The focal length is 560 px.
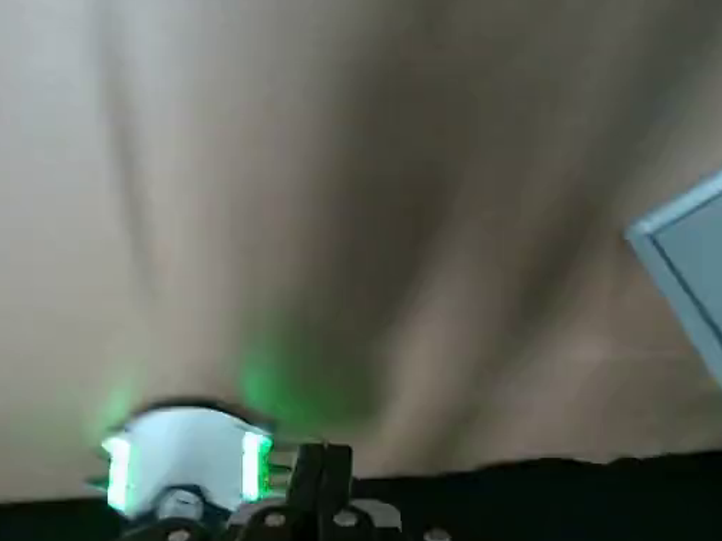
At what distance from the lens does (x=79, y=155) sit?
1.223 feet

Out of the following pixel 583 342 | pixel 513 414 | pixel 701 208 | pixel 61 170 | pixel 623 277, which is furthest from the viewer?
pixel 513 414

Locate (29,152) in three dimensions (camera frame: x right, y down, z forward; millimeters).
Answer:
(-218, -77, 366)

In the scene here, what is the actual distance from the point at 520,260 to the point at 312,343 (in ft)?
0.724

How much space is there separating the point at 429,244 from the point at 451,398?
0.284m

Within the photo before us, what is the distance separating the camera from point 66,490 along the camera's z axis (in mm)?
740

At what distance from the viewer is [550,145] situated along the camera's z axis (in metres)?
0.425

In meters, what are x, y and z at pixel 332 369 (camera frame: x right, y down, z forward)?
(-0.032, 0.109, 0.609)

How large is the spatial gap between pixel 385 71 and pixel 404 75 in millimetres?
13

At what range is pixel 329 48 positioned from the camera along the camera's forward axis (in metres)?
0.345

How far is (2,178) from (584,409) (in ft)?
2.418

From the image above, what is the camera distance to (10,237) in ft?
1.354

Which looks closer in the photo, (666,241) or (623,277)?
(666,241)

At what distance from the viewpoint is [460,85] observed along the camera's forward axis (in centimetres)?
37.7

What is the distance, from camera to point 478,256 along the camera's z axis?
1.660 feet

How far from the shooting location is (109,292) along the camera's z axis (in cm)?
47.1

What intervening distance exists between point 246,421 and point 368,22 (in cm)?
48.8

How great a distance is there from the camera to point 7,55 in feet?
1.049

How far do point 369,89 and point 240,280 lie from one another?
0.670 feet

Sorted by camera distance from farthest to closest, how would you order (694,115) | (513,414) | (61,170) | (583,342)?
(513,414) > (583,342) > (694,115) > (61,170)

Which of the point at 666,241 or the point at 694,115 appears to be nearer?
the point at 694,115

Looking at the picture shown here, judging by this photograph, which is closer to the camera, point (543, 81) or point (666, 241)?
point (543, 81)

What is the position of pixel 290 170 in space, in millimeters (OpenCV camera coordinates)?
(-51, -73, 407)
